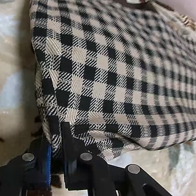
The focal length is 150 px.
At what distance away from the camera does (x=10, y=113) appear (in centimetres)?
12.0

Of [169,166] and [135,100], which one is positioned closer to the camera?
[135,100]

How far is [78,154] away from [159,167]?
16.9cm

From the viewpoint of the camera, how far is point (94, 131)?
0.445 ft

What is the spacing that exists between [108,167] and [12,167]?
0.048 meters

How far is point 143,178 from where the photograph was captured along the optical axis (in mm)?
68

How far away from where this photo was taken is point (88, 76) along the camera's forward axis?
14.0 cm

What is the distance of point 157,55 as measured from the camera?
0.749 feet

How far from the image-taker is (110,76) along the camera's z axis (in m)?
0.156

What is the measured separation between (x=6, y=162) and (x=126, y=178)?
97mm

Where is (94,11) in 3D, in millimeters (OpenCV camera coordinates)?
(0, -120, 193)

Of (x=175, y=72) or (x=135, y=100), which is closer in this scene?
(x=135, y=100)

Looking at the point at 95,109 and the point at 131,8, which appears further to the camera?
the point at 131,8

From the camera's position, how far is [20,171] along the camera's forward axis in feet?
0.203

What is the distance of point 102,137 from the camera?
14.0 cm

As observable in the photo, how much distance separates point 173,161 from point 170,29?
0.898 feet

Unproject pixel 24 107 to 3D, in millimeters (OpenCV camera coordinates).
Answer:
(-68, 9, 131)
